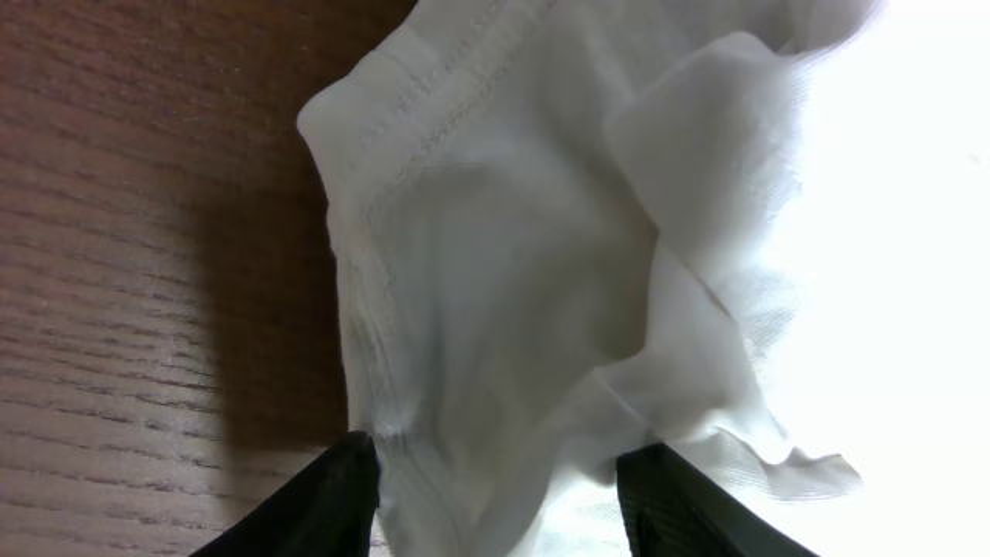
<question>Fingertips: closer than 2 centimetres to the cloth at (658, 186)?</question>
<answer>Nope.</answer>
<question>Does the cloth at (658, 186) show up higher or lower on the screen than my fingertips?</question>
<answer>Higher.</answer>
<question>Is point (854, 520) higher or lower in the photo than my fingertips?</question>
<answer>Lower.</answer>
